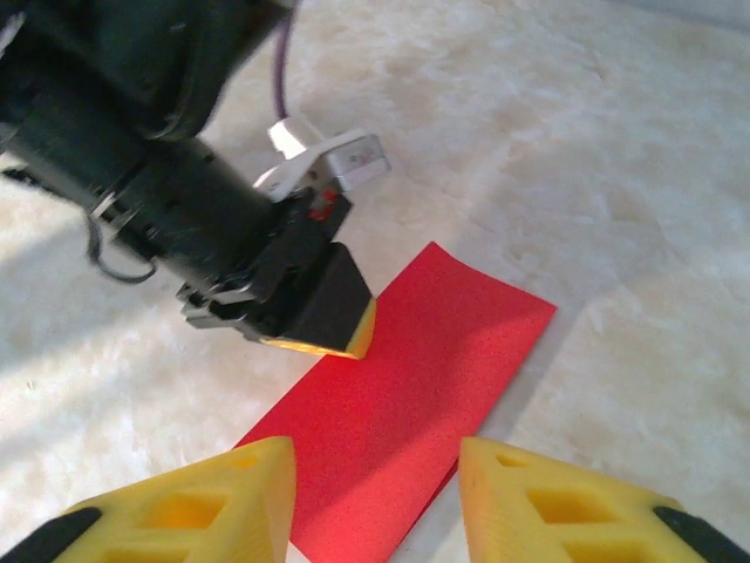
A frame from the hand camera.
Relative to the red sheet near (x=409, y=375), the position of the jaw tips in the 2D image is lower.
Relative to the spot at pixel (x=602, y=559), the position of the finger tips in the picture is higher.
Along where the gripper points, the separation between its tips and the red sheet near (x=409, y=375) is 156 millimetres.
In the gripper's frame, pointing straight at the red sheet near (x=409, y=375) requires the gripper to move down.
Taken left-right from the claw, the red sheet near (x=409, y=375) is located 20 millimetres right.
